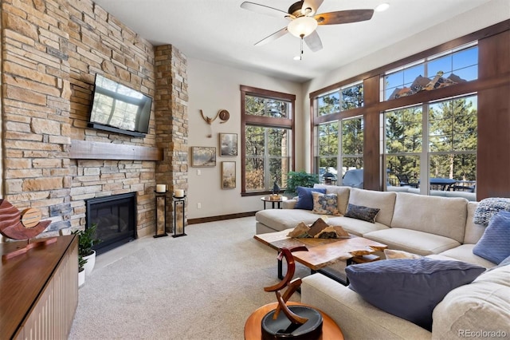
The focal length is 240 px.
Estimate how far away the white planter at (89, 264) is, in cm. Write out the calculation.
Edges: (94, 250), (86, 275)
Physical span ≈ 29.3 cm
Span in pixels = √((94 − 86)² + (275 − 250)²) = 26 px
Distance from the camera = focal length × physical span / span in pixels = 240 × 29.3 / 26 = 270.5 cm
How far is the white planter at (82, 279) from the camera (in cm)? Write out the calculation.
Edges: (81, 270), (81, 286)
Physical span ≈ 16.6 cm
Span in pixels = 286 − 270 = 16 px
Distance from the camera = focal length × physical span / span in pixels = 240 × 16.6 / 16 = 249.0 cm
